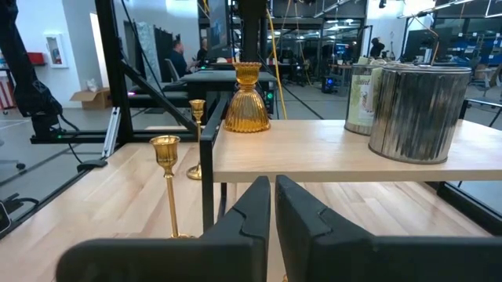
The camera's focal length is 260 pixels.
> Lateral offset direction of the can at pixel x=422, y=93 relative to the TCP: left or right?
right
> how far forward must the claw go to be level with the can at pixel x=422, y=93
roughly 5.6 inches
